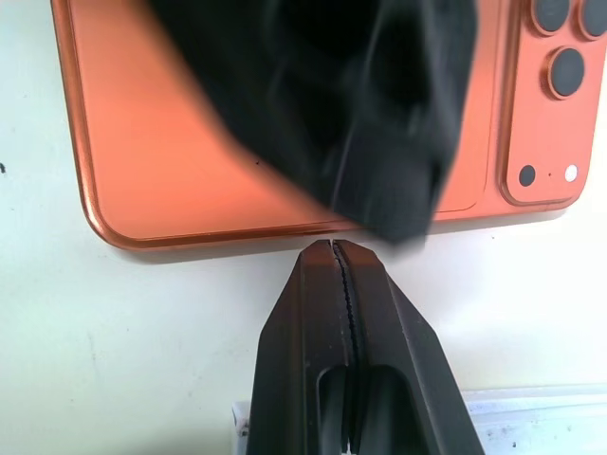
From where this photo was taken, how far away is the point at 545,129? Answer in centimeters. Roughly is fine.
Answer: Looks like 12 cm.
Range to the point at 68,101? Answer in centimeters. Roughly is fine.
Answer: Approximately 9 cm.
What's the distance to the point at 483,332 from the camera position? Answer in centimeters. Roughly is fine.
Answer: It's 13 cm away.
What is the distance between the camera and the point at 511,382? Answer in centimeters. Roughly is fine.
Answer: Approximately 12 cm.
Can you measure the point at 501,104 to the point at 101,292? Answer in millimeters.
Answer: It's about 133 mm.
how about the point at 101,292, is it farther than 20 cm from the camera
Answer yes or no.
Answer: no
